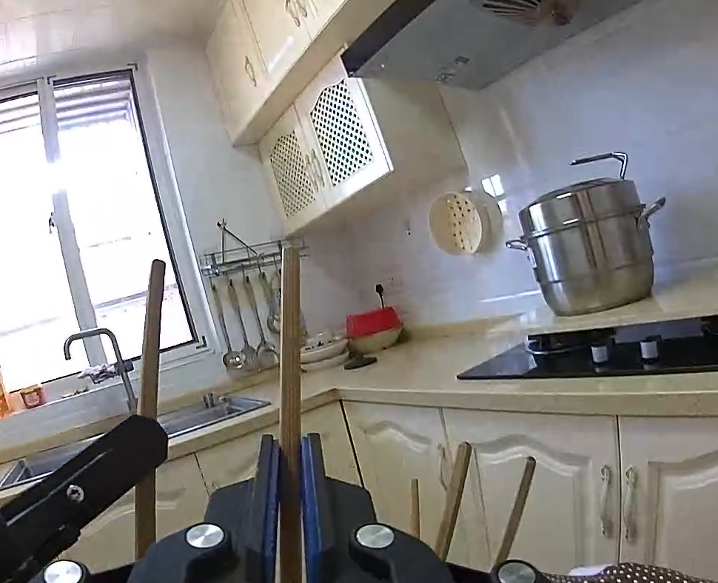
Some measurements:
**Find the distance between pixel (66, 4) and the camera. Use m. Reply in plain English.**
In this image, the depth of pixel (66, 4) is roughly 1.078 meters.

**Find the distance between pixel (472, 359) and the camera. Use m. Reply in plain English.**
In this image, the depth of pixel (472, 359) is roughly 1.127 meters.

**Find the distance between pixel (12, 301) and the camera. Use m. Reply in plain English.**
In this image, the depth of pixel (12, 301) is roughly 1.254 meters.

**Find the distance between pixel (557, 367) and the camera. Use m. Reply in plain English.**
In this image, the depth of pixel (557, 367) is roughly 0.743 meters.

